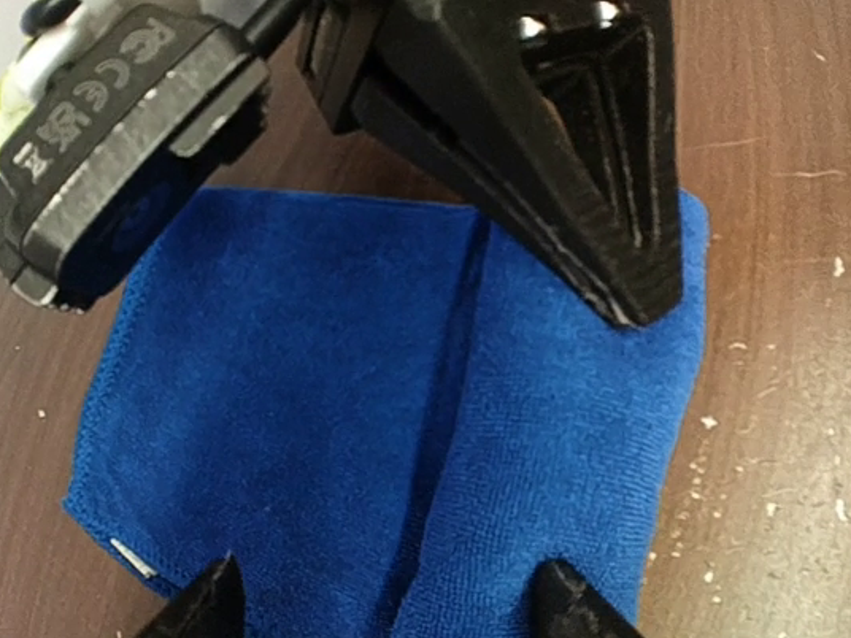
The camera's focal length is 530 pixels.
lateral offset of the blue cloth at (354,394) from the gripper fingers?
Answer: Left by 0.010m
Robot, how far forward along the tool axis is the blue cloth at (354,394) from your fingertips?
Answer: 0.065m
